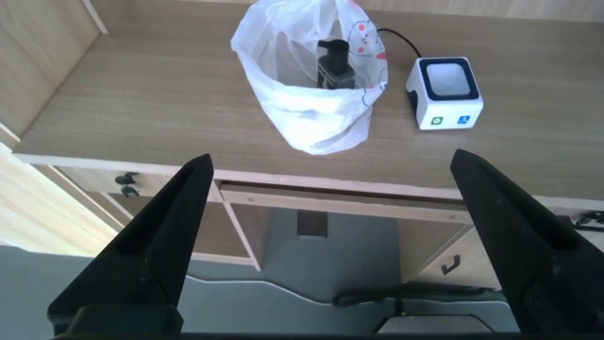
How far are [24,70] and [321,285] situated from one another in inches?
37.63

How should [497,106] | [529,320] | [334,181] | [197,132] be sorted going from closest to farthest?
[529,320], [334,181], [197,132], [497,106]

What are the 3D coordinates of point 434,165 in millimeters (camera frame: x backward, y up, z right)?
(-501, 20, 214)

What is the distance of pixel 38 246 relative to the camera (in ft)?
3.454

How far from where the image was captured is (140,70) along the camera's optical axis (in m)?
0.619

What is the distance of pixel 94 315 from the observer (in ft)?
0.211

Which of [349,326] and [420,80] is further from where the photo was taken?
[349,326]

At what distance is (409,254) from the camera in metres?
1.036

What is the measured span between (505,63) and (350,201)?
1.433 ft

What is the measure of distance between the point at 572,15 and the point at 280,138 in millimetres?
738

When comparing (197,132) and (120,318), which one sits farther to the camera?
(197,132)

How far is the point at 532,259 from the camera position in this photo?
84mm

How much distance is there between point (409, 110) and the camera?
1.857 ft

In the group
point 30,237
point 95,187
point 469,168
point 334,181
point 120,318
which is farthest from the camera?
point 30,237

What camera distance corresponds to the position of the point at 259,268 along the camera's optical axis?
3.607ft

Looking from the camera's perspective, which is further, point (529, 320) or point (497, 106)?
point (497, 106)

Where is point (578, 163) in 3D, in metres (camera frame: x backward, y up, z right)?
(-0.507, 0.025, 0.450)

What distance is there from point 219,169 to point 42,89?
372 mm

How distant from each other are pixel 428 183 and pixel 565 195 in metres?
0.206

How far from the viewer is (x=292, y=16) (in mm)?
611

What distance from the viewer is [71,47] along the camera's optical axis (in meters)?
0.614

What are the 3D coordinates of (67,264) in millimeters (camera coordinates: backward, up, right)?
(-1164, -319, -864)

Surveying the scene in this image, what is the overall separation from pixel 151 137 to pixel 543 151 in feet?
2.149
